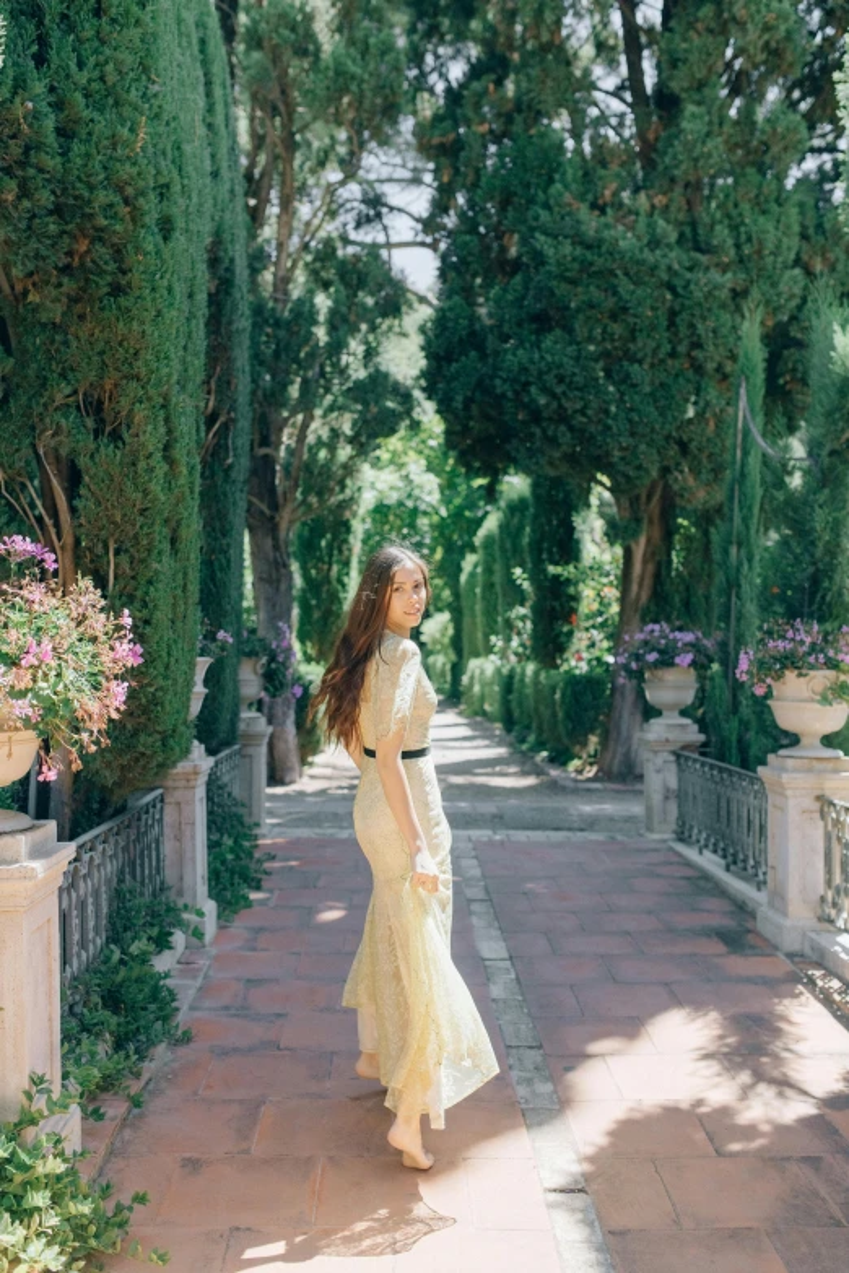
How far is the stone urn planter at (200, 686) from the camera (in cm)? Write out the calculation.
Edge pixels: (205, 656), (192, 720)
Physical size ≈ 37.6 cm
Apparent size = √((205 − 192)² + (720 − 656)²) = 65 px
Focal length ≈ 1130 px
Depth = focal length × physical size / apparent size = 1130 × 37.6 / 65 = 653.7 cm
